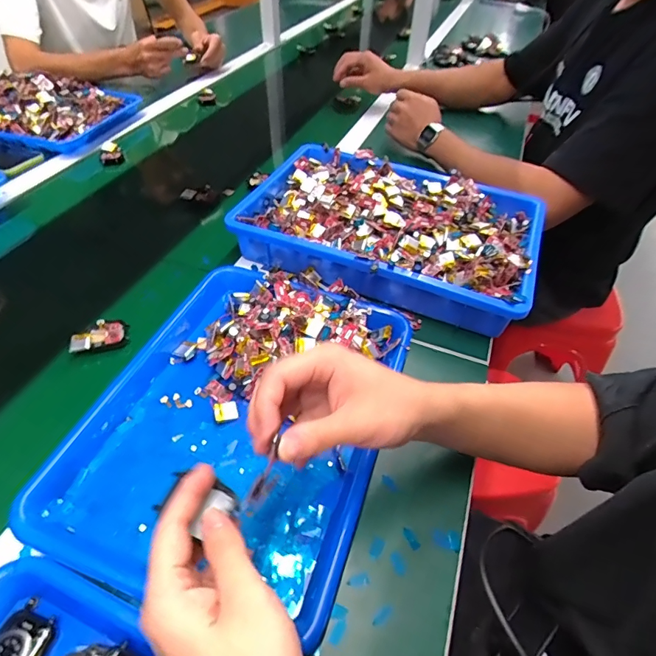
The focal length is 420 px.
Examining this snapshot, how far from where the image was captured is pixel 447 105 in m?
0.937

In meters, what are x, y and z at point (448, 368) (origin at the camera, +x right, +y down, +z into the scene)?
(0.139, 0.047, 0.484)

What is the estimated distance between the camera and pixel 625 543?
292 mm

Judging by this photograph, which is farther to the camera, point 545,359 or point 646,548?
point 545,359

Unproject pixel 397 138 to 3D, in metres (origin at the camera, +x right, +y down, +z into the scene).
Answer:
(0.126, -0.343, 0.762)

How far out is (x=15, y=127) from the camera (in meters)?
0.736

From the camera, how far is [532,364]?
132.0cm

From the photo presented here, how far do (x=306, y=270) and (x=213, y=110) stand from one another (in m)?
0.630

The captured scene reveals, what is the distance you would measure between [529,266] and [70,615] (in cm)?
52.3

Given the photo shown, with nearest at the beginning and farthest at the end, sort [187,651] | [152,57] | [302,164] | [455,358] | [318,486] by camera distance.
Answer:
[187,651] → [318,486] → [455,358] → [302,164] → [152,57]

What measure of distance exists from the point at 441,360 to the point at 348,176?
298mm

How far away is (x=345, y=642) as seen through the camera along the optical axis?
29.4cm

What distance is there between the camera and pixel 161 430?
1.274ft

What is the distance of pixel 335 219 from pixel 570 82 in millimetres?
508

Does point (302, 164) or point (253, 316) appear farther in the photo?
point (302, 164)

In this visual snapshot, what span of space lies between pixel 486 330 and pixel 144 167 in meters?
1.257

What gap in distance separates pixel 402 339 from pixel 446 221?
19.2cm

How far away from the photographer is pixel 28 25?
923 millimetres

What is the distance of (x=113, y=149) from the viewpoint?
2.429ft

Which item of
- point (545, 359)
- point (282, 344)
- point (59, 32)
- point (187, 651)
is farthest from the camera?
point (545, 359)

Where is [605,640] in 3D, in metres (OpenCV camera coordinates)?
(0.206, 0.231, 0.312)

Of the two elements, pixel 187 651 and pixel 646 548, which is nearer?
pixel 187 651

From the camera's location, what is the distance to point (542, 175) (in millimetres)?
581
